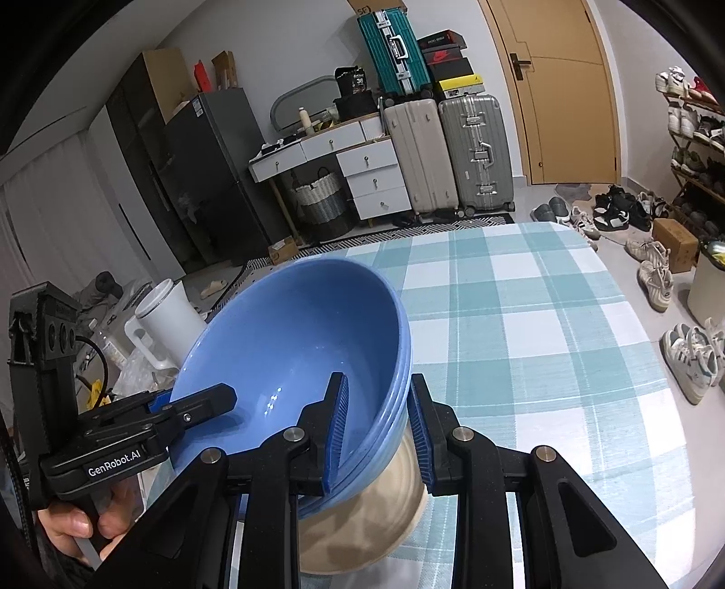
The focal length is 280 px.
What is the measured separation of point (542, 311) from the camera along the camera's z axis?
35.4 cm

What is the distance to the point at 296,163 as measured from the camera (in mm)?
1670

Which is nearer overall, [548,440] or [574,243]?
[548,440]

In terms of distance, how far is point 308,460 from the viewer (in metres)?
0.07

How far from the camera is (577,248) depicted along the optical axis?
1.405 feet

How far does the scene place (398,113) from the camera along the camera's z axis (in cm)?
134.9

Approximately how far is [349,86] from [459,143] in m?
0.79

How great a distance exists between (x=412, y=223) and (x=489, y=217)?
0.53m

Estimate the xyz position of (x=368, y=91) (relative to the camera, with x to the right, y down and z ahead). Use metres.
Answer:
(-0.048, -1.406, 1.357)

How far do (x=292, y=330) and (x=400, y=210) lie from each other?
1.78 metres

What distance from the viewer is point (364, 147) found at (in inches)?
60.75

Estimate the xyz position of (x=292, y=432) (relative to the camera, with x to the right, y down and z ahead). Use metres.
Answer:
(-0.026, 0.038, 0.079)

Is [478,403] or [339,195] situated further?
[339,195]

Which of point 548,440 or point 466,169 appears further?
point 466,169

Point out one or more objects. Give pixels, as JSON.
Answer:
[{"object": "white bin", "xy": [708, 293]}]

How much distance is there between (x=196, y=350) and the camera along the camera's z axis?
19.2 cm

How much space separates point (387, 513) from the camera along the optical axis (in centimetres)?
18.7

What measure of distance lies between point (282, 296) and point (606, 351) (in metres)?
0.39
